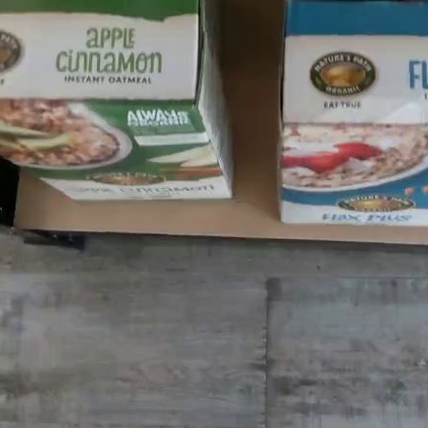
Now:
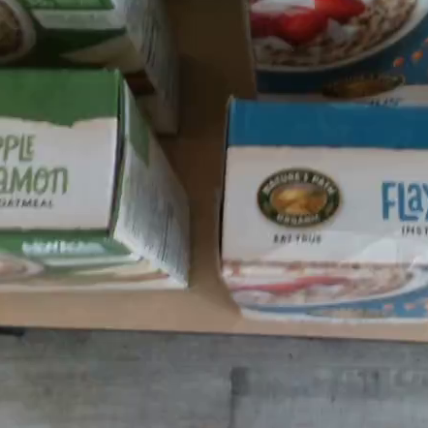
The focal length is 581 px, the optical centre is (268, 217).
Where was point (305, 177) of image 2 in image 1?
[348, 58]
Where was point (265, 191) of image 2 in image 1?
[317, 69]
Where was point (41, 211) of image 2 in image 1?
[142, 86]
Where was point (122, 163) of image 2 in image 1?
[202, 50]
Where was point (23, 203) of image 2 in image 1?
[129, 80]
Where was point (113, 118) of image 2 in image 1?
[195, 14]
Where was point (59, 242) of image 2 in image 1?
[156, 111]
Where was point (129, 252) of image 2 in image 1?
[204, 129]
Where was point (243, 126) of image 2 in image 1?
[298, 20]
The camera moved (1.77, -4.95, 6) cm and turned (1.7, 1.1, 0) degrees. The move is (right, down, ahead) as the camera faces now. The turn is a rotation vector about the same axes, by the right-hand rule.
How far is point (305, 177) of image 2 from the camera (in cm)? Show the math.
Same point in image 1: (348, 58)
Lens distortion: small
With the camera's turn undone = (348, 58) rotated by (-1.7, -1.1, 0) degrees = (336, 77)
Disparity in y = 77 − 177 = -100 px
Pixels from centre = 77 − 217 = -140 px
Depth = (focal length × move down − pixels from centre × move ahead) ÷ disparity = (581 × (-4.95) − (-140) × 6) ÷ (-100) = (-2875.95 − (-840)) ÷ (-100) = -2035.95 ÷ (-100) = 20.4 cm
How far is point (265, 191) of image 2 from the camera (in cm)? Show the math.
Same point in image 1: (317, 69)
Lens distortion: small
With the camera's turn undone = (317, 69) rotated by (-1.7, -1.1, 0) degrees = (305, 87)
Disparity in y = 87 − 191 = -104 px
Pixels from centre = 87 − 217 = -130 px
Depth = (focal length × move down − pixels from centre × move ahead) ÷ disparity = (581 × (-4.95) − (-130) × 6) ÷ (-104) = (-2875.95 − (-780)) ÷ (-104) = -2095.95 ÷ (-104) = 20.2 cm
